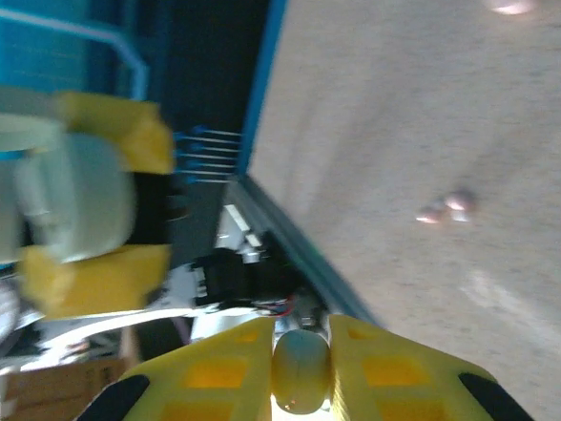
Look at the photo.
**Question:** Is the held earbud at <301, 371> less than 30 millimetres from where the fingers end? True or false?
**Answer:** True.

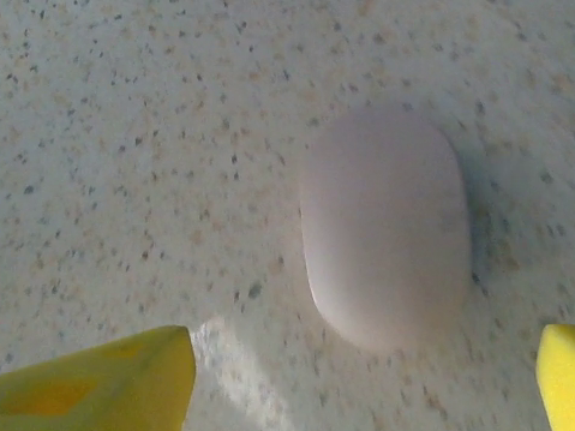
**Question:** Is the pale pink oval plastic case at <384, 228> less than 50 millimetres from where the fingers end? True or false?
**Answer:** True.

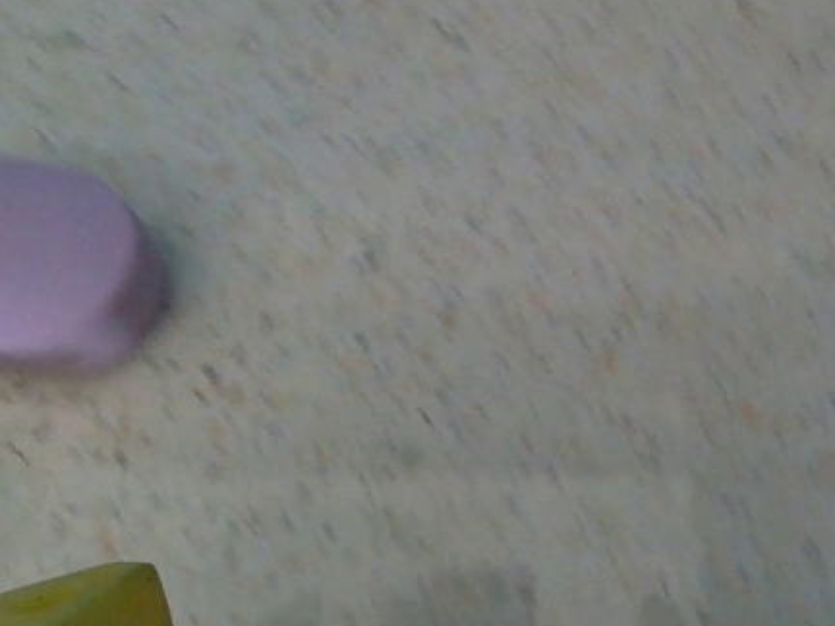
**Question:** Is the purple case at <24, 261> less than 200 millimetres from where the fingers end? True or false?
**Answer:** True.

